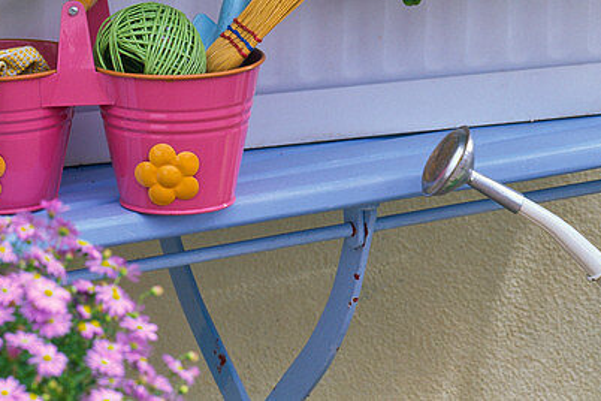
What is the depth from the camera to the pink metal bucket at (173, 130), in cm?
317.2
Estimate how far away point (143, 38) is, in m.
3.175
